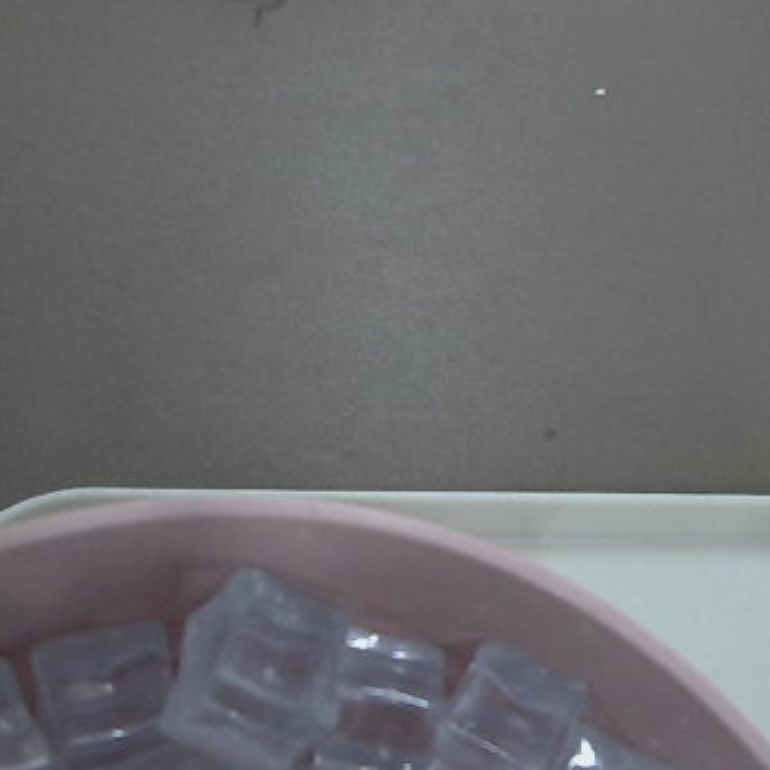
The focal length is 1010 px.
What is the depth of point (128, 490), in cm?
24.1
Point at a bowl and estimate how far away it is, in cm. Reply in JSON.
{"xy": [3, 591], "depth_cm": 15.1}
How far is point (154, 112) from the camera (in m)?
0.293
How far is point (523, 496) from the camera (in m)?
0.260
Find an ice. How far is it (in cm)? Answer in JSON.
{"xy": [251, 700], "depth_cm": 16.0}
